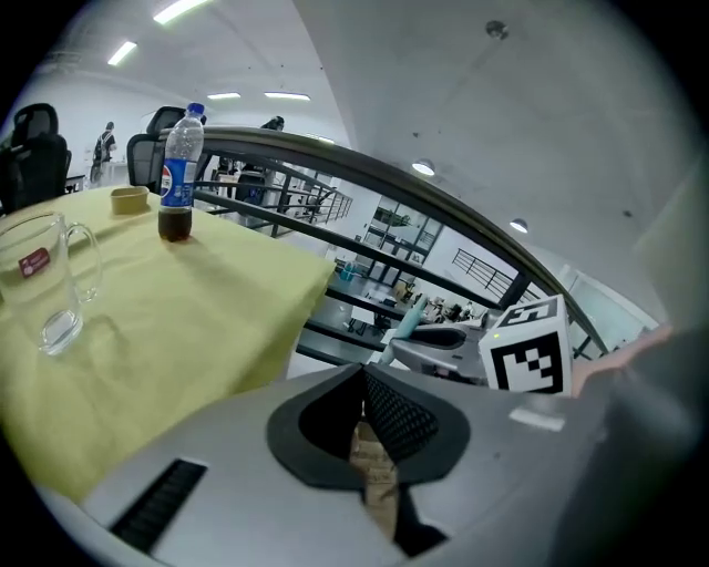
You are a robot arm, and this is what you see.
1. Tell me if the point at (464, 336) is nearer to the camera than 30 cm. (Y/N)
Y
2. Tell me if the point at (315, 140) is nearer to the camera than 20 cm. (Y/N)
N
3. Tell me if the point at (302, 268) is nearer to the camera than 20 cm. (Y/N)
N
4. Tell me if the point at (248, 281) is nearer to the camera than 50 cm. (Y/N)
Y
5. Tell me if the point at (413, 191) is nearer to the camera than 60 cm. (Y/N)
Y
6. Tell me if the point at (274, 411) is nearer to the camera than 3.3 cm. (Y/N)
N
